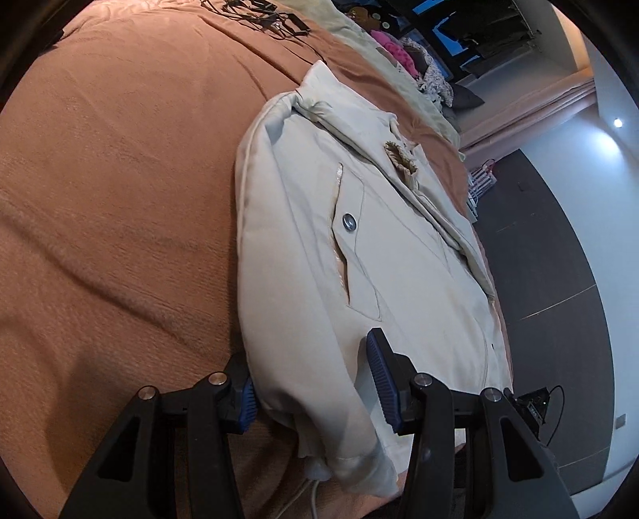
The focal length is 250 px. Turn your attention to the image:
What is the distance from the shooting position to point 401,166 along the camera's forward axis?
378 mm

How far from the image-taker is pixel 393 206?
28.5 cm

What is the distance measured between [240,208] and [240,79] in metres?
0.210

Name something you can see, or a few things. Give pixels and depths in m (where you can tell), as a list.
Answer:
- white drawstring (313, 500)
- cream jacket (359, 248): 0.189 m
- brown bedspread (119, 199): 0.089 m

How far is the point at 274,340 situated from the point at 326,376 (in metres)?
0.023

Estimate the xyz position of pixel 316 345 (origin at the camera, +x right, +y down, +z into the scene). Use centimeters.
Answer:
(0.0, 2.8, 8.7)

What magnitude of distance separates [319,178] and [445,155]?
2.962 ft

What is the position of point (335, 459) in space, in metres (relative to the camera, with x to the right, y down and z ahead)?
(0.008, 0.075, 0.076)

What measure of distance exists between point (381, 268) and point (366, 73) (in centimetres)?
72.7

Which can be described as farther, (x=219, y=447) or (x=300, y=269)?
(x=300, y=269)

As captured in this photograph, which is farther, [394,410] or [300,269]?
[300,269]

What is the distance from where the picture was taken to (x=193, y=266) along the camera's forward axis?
11.1 cm

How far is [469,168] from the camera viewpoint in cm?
162.4

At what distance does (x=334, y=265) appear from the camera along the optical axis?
15.9cm

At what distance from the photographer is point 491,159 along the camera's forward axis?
1.524m

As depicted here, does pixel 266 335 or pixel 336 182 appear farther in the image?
pixel 336 182

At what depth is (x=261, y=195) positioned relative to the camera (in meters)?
0.114

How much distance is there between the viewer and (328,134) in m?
0.264
